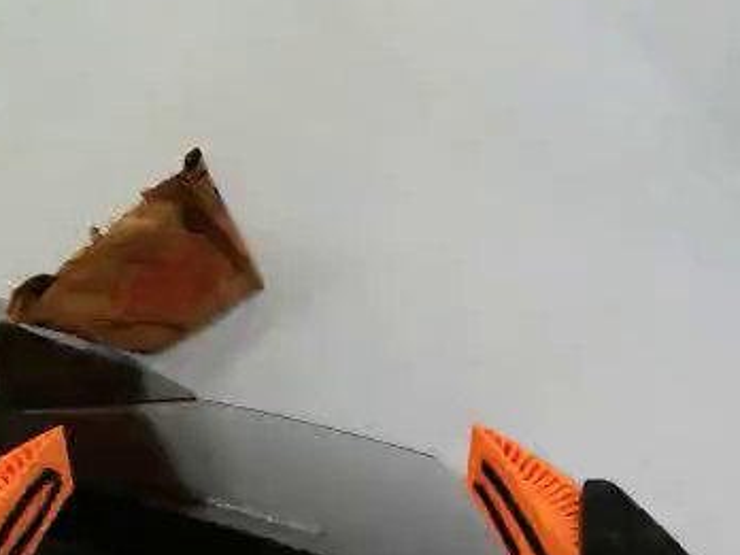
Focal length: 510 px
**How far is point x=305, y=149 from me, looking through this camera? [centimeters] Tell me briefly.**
The estimated depth of point x=305, y=149 from the camera is 113.2 centimeters.

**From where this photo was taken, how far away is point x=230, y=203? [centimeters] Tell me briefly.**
Seen from the camera, point x=230, y=203 lies at a depth of 109.1 centimeters.

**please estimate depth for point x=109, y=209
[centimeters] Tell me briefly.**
Point x=109, y=209 has a depth from the camera of 107.9 centimeters.

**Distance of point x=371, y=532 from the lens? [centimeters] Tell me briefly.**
The z-distance from the camera to point x=371, y=532 is 28.4 centimeters.

